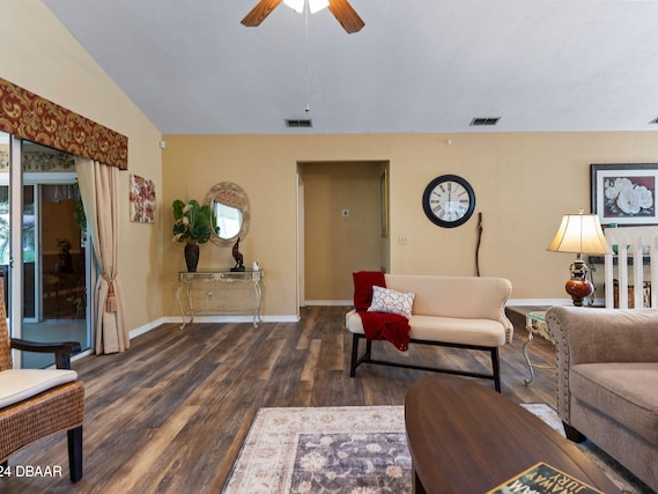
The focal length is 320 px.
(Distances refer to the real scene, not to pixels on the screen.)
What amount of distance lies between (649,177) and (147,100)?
6.79 meters

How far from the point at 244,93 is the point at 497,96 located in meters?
3.04

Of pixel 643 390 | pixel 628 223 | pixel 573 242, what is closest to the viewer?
pixel 643 390

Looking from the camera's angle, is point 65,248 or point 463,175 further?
point 463,175

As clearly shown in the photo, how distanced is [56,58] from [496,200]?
206 inches

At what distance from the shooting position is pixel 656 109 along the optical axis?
157 inches

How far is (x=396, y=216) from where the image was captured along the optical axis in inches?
182

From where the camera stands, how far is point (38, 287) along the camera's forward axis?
9.80ft

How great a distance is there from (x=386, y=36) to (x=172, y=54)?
2.17m

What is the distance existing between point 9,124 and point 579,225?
4409mm

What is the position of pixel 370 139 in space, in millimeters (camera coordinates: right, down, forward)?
(604, -1541, 4593)

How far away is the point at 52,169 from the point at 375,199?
4373 mm

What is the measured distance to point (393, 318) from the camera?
8.55 ft

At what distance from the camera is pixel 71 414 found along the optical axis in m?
1.54

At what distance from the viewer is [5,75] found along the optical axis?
101 inches

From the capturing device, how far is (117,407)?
89.2 inches

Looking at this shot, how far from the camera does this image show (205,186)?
4.69m

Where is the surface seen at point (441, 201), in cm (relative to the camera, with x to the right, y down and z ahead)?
(162, -65, 457)

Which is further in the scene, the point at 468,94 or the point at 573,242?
the point at 468,94

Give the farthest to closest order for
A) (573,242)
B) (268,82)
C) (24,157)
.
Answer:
(268,82) > (24,157) > (573,242)

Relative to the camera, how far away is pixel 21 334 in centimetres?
275

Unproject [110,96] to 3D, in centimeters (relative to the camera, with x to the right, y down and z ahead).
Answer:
(-243, -168, 367)

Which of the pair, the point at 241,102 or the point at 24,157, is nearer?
the point at 24,157
